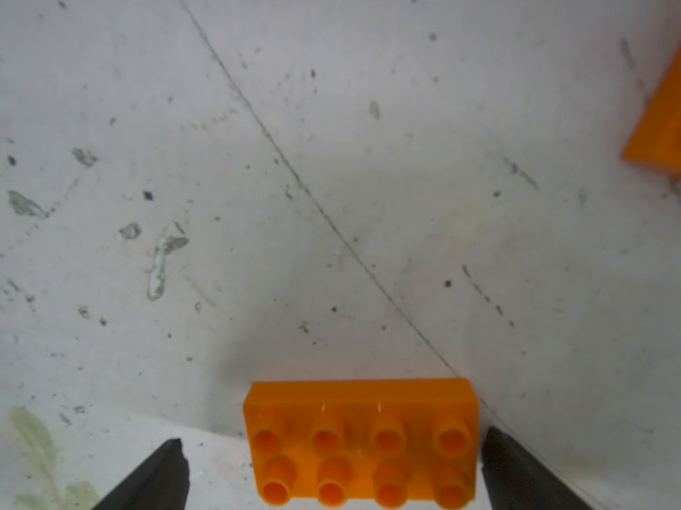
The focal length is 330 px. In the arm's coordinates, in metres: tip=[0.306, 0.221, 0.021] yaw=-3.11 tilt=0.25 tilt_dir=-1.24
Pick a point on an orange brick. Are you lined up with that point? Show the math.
Orange brick: pixel (381, 440)
Spot straight below the gripper: (335, 455)
Offset right in the image: about 0.012 m
Offset up in the image: about 0.011 m
Image right, in the arm's axes = (cos(yaw), sin(yaw)) = (cos(-3.11), sin(-3.11)) = (-1.000, -0.032)
Image up, in the arm's axes = (-sin(yaw), cos(yaw)) = (0.032, -1.000)
Move = offset right * image right + offset up * image up = 0.012 * (-1.000, -0.032) + 0.011 * (0.032, -1.000) = (-0.012, -0.011) m
Goal = tip + move = (0.306, 0.221) + (-0.012, -0.011) = (0.294, 0.210) m
Distance to move = sqrt((-0.012)^2 + (-0.011)^2) = 0.016 m
Lined up (within 0.02 m)? 0.016 < 0.02, so yes
